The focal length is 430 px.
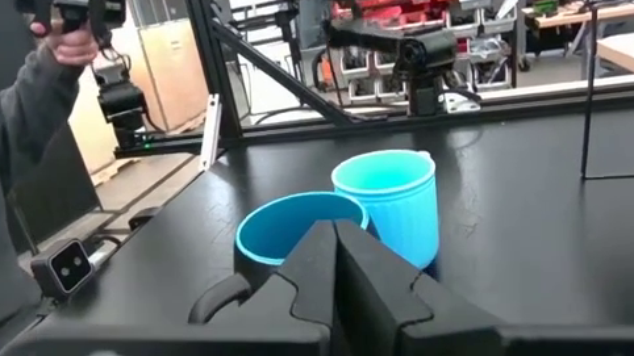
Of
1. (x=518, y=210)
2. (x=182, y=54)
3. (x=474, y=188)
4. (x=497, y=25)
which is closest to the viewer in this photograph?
(x=518, y=210)

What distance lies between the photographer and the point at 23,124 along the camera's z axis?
57.0cm

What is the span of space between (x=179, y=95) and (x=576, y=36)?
10.524 ft

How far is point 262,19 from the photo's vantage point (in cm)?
342.8

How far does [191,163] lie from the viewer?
3548 mm

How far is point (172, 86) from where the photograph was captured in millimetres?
3487

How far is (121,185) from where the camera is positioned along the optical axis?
3.308 metres

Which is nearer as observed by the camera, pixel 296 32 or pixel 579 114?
pixel 579 114

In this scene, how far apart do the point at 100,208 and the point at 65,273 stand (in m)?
2.802

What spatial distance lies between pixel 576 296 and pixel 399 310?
320mm

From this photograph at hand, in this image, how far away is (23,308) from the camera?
1.538 ft

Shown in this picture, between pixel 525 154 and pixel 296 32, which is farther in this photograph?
pixel 296 32

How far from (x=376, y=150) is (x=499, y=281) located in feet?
1.118

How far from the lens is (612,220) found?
403 mm

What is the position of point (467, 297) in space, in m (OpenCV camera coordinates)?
(0.118, 0.095, 0.347)

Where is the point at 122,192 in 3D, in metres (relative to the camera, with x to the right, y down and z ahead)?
(-1.496, 0.112, 3.183)

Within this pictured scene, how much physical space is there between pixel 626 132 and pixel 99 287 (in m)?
0.666

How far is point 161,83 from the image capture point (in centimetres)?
345.5

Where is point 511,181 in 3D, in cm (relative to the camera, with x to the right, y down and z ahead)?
(22.1, 0.4, 50.1)

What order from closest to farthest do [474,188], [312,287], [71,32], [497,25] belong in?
[312,287] → [474,188] → [71,32] → [497,25]

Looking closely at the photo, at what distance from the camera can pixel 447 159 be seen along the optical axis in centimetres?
58.9

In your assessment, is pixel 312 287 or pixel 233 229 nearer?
pixel 312 287

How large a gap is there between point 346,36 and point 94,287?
2.091ft
